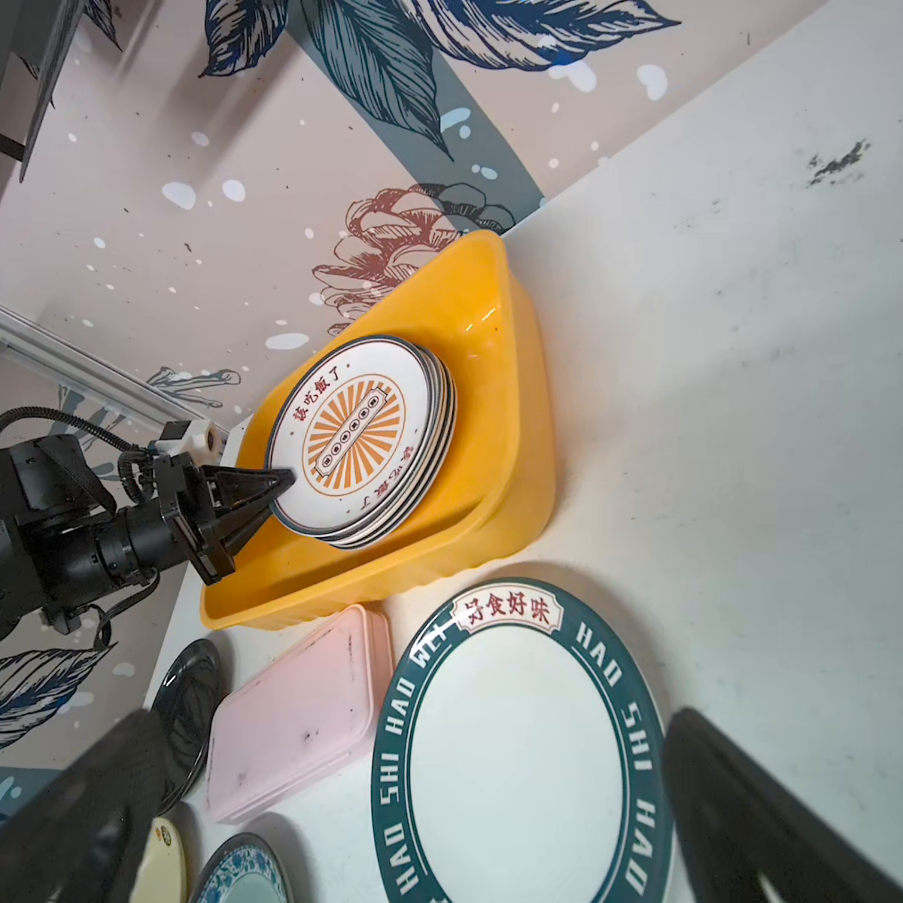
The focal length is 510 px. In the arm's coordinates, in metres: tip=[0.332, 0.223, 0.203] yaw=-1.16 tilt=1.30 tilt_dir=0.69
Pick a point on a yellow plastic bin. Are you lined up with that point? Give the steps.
Yellow plastic bin: pixel (458, 308)
Going straight down, the gripper lands at: (751, 824)
Gap right in the picture ~ -0.079 m
Gap up in the picture ~ 0.351 m
Picture right, in the arm's axes = (cos(yaw), sin(yaw)) = (cos(-1.16), sin(-1.16)) = (0.399, -0.917)
Picture up, in the arm's axes = (-sin(yaw), cos(yaw)) = (0.917, 0.399)
Move = gap right * picture right + gap up * picture up = -0.079 * (0.399, -0.917) + 0.351 * (0.917, 0.399) = (0.290, 0.212) m
Target = tip + move = (0.332, 0.223) + (0.290, 0.212) = (0.622, 0.435) m
Length of the move = sqrt(0.290**2 + 0.212**2) = 0.359 m
Lined up (within 0.02 m)? 0.359 >= 0.02, so no
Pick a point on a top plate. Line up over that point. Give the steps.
Top plate: pixel (353, 424)
Going straight down, the gripper lands at: (751, 824)
Gap right in the picture ~ -0.194 m
Gap up in the picture ~ 0.286 m
Picture right, in the arm's axes = (cos(yaw), sin(yaw)) = (cos(-1.16), sin(-1.16)) = (0.399, -0.917)
Picture up, in the arm's axes = (-sin(yaw), cos(yaw)) = (0.917, 0.399)
Move = gap right * picture right + gap up * picture up = -0.194 * (0.399, -0.917) + 0.286 * (0.917, 0.399) = (0.185, 0.292) m
Target = tip + move = (0.332, 0.223) + (0.185, 0.292) = (0.517, 0.515) m
Length of the move = sqrt(0.185**2 + 0.292**2) = 0.346 m
Already lined up (within 0.02 m)? 0.346 >= 0.02, so no
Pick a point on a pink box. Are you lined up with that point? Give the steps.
Pink box: pixel (293, 725)
Going straight down, the gripper lands at: (751, 824)
Gap right in the picture ~ -0.269 m
Gap up in the picture ~ 0.074 m
Picture right, in the arm's axes = (cos(yaw), sin(yaw)) = (cos(-1.16), sin(-1.16)) = (0.399, -0.917)
Picture up, in the arm's axes = (-sin(yaw), cos(yaw)) = (0.917, 0.399)
Move = gap right * picture right + gap up * picture up = -0.269 * (0.399, -0.917) + 0.074 * (0.917, 0.399) = (-0.039, 0.276) m
Target = tip + move = (0.332, 0.223) + (-0.039, 0.276) = (0.293, 0.499) m
Length of the move = sqrt((-0.039)**2 + 0.276**2) = 0.279 m
Lined up (within 0.02 m)? 0.279 >= 0.02, so no
